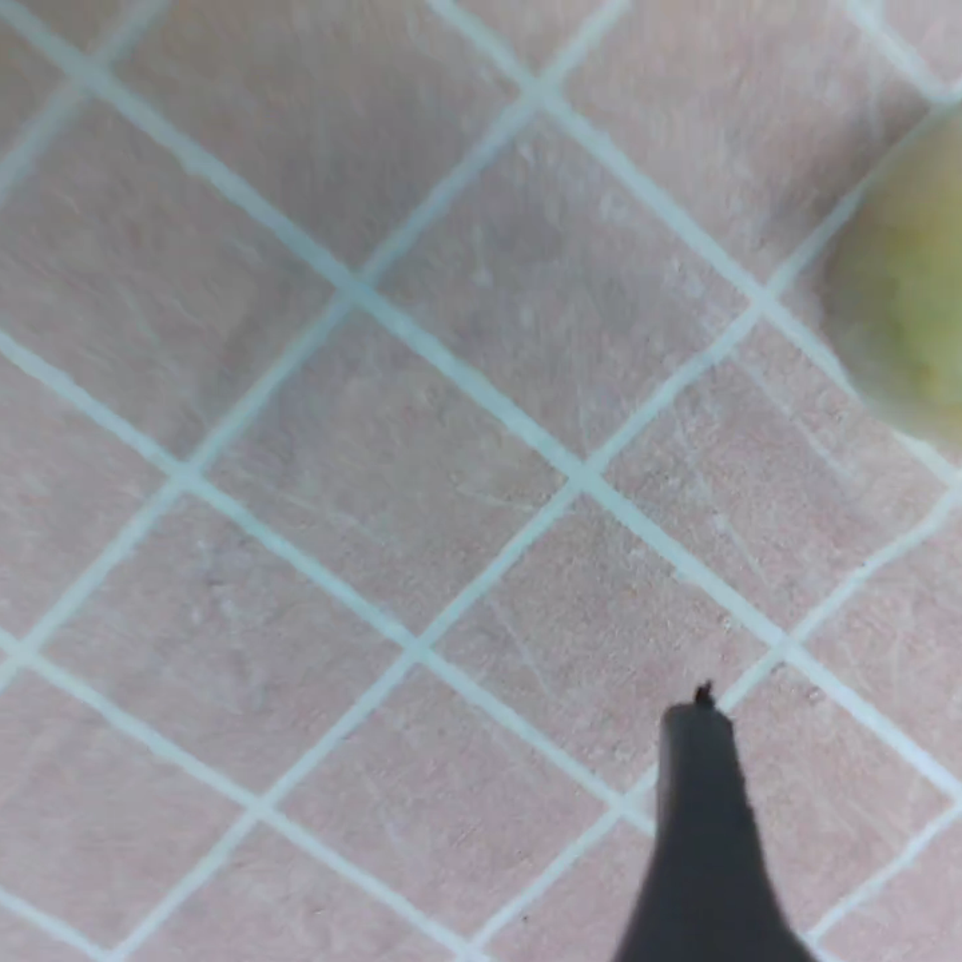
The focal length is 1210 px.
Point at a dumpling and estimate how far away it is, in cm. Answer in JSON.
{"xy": [953, 287], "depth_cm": 17.1}
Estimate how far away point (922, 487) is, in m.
0.198
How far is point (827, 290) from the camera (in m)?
0.187
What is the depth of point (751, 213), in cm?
18.3
